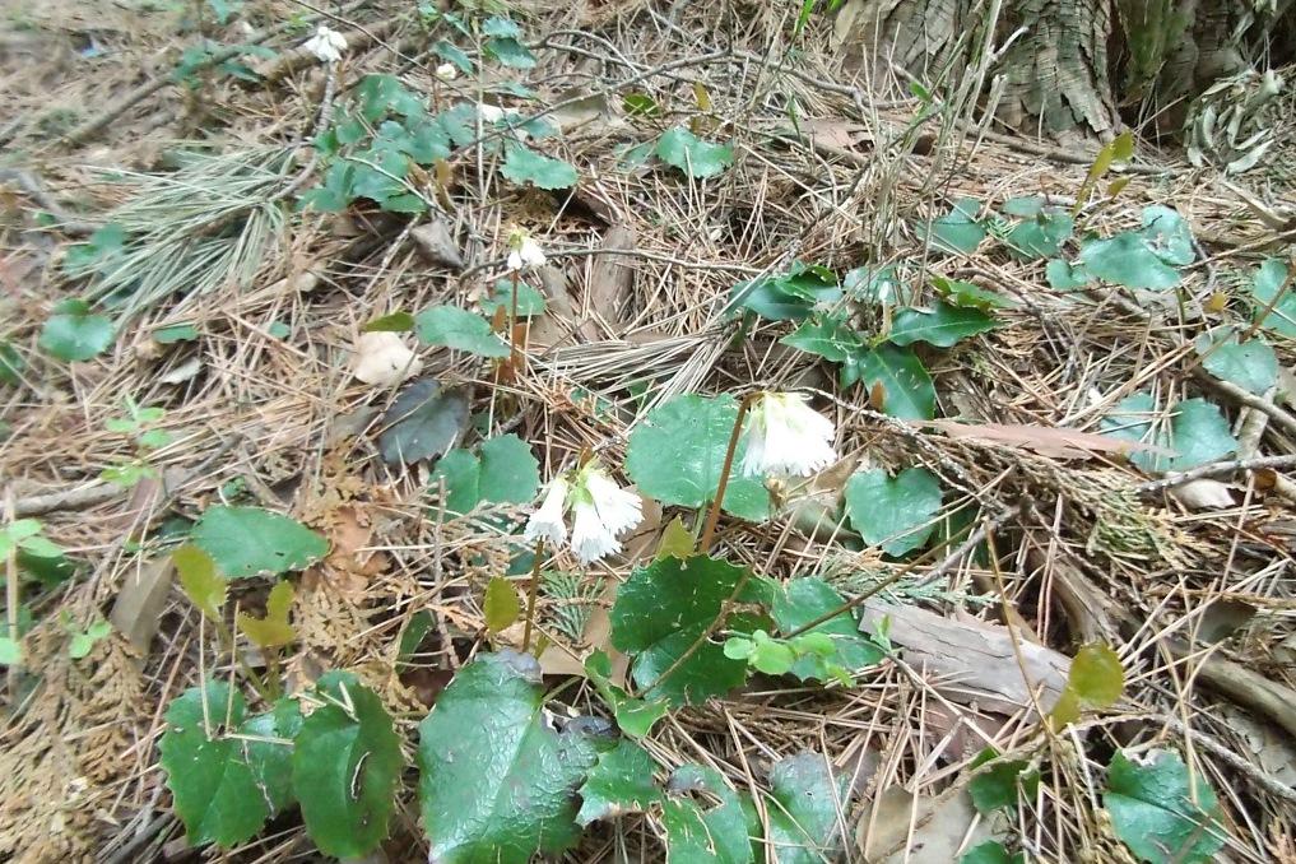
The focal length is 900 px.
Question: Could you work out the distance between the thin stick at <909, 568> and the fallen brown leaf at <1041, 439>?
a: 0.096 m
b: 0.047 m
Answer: a

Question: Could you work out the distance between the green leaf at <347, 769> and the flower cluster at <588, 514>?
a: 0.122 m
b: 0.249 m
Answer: a

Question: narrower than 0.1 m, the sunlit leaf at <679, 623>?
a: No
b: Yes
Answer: b

